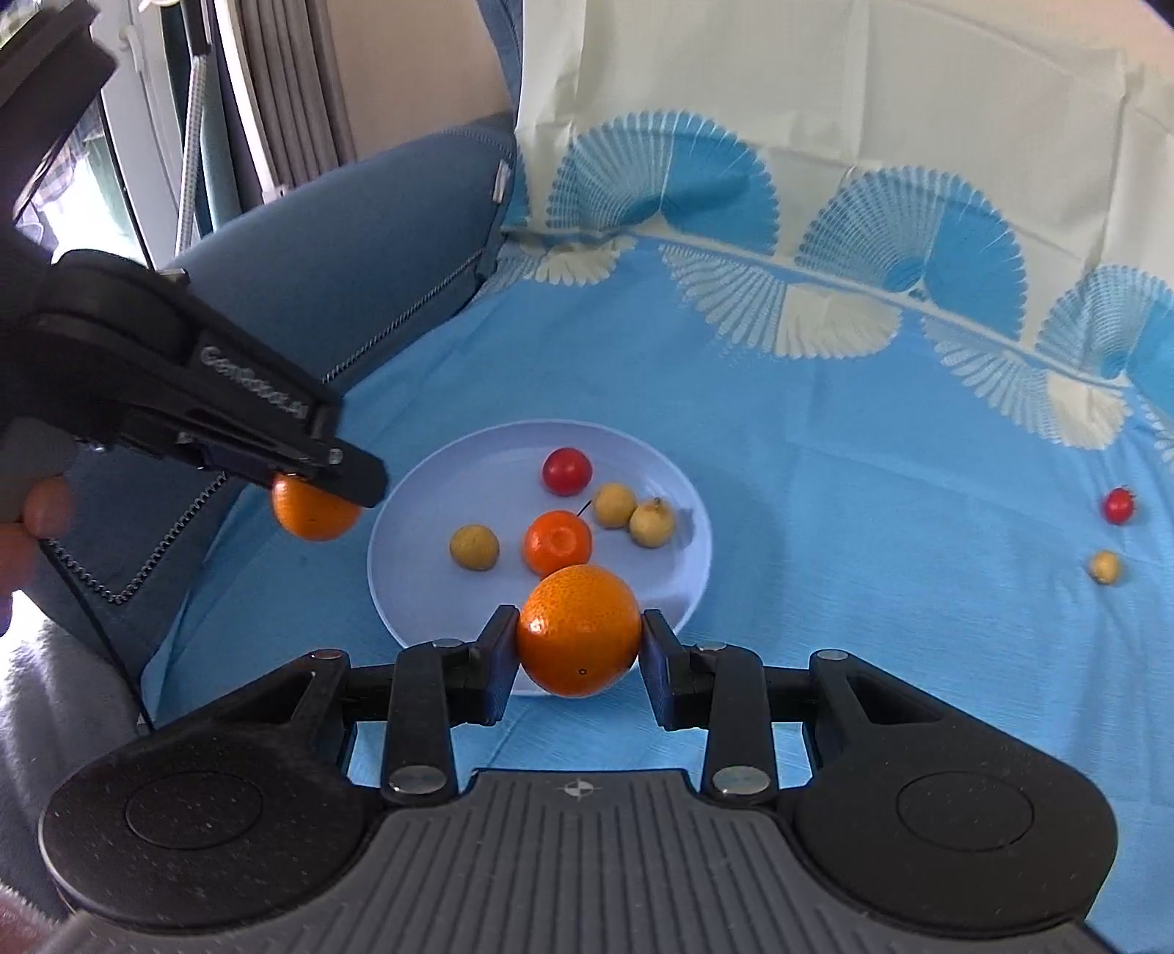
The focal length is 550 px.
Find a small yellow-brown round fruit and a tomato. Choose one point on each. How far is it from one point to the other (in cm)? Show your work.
Small yellow-brown round fruit: pixel (475, 548), depth ≈ 30.3 cm
Tomato: pixel (569, 468), depth ≈ 34.0 cm
Offset across the image ≈ 6.9 cm
Depth offset = 34.0 - 30.3 = 3.7 cm
Straight-line distance = √(offset across the image² + depth offset²) = √(6.9² + 3.7²) = 7.8 cm
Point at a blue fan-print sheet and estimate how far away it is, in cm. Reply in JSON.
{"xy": [890, 518], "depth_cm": 32.4}
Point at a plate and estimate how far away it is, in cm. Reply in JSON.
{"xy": [486, 478], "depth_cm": 35.3}
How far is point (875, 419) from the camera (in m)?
0.388
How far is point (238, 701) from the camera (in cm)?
7.0
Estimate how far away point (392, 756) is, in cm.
6.2
